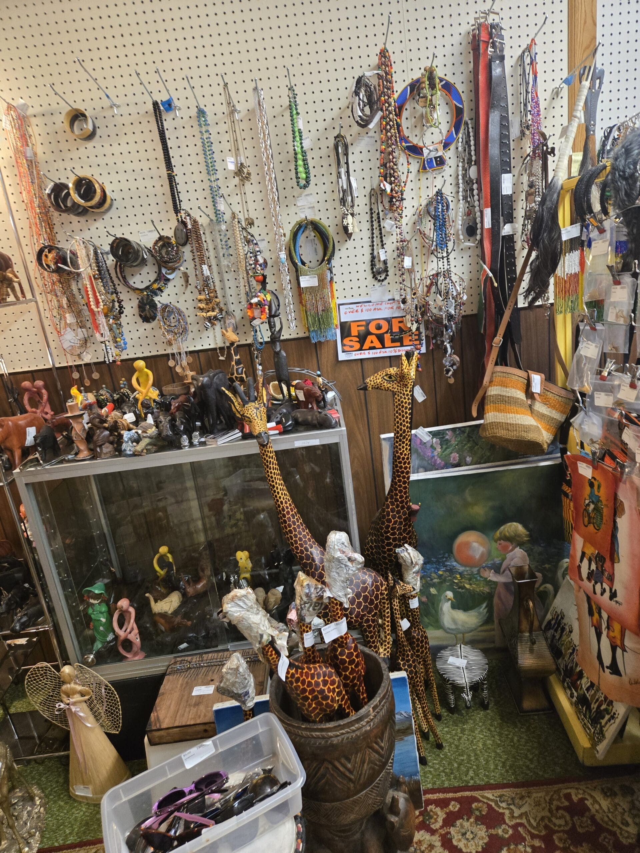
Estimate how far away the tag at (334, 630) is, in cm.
118.0
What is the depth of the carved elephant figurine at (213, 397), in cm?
171.4
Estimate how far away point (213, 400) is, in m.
1.660
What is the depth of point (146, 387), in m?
1.761
